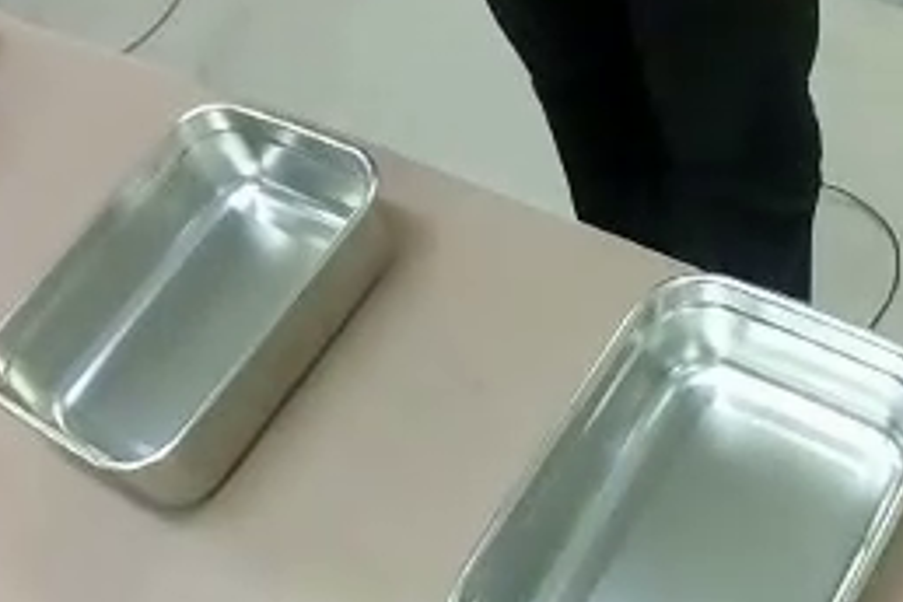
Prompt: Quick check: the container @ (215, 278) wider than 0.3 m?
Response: no

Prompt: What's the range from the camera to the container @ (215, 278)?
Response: It's 60.6 cm away.

